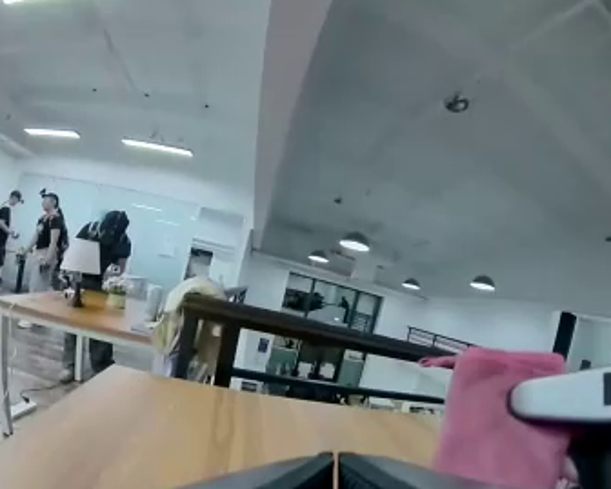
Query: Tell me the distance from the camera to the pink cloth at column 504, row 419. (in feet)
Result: approximately 0.4 ft
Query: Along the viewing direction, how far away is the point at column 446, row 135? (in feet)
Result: approximately 10.4 ft
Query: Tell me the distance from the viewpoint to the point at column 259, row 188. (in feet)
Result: approximately 11.0 ft
